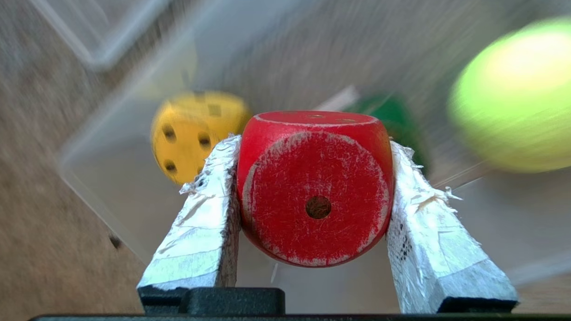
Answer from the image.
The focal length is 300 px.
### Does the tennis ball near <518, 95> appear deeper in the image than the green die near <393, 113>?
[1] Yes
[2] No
2

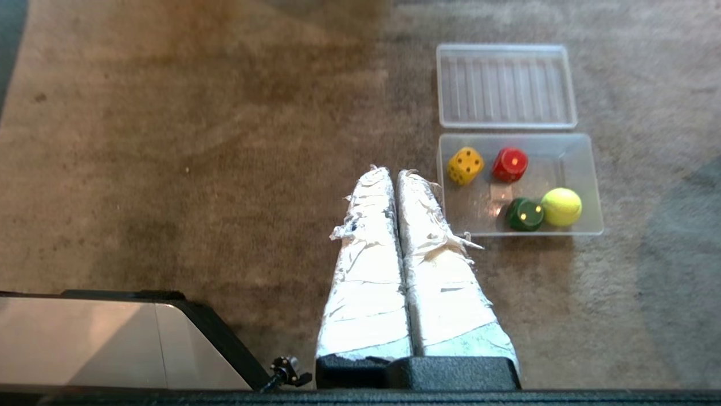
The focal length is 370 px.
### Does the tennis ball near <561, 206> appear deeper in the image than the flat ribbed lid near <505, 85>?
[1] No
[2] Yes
1

